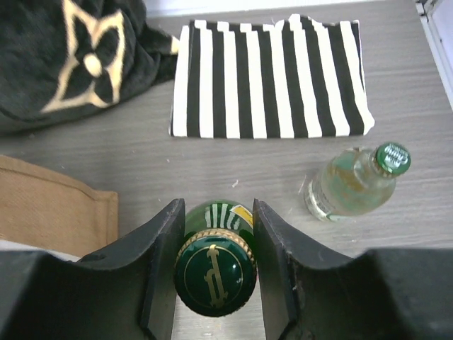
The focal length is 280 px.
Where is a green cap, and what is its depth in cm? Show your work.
Pixel: (393, 158)
Edge pixels: (381, 145), (405, 170)
Size in the image = √((405 − 381)² + (170 − 145)²) = 35 px
Physical size ≈ 2.6 cm
Depth = focal length × physical size ÷ size in the image = 280 × 2.6 ÷ 35 = 20.8 cm
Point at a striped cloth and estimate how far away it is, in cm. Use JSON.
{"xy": [269, 78], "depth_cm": 42.4}
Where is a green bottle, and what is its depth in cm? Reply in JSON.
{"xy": [214, 276], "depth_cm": 9.1}
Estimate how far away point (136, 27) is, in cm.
38.8
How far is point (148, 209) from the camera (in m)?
0.378
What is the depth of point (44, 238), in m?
0.232
